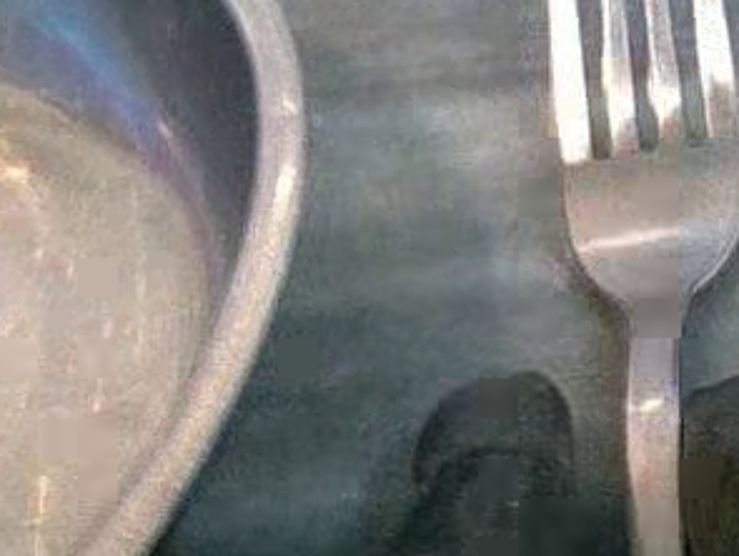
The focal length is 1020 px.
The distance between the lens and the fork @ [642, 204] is 11.7 cm.
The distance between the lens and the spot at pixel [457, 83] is 13.9 cm.
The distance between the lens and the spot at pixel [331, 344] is 11.4 cm.
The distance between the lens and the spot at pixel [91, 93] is 14.3 cm.
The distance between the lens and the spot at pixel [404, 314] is 11.4 cm.
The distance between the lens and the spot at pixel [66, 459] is 10.9 cm.
